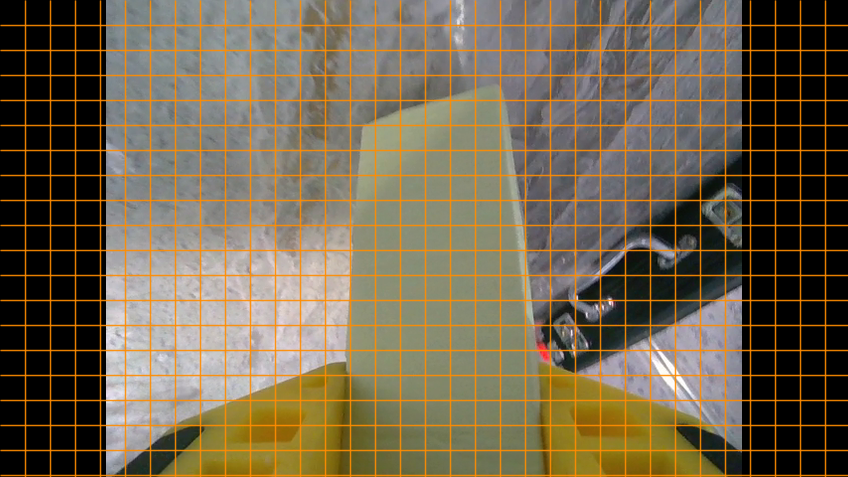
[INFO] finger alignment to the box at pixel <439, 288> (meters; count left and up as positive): (-0.001, +0.028)
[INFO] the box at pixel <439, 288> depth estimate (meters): 0.081
